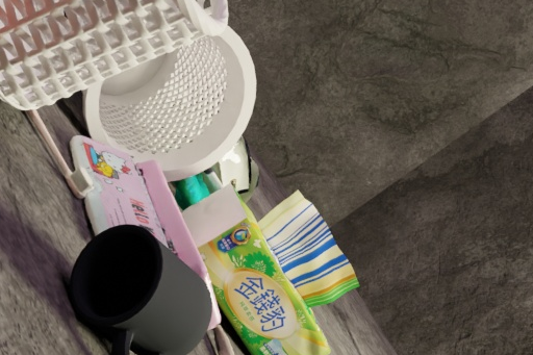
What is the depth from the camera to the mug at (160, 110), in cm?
134.1
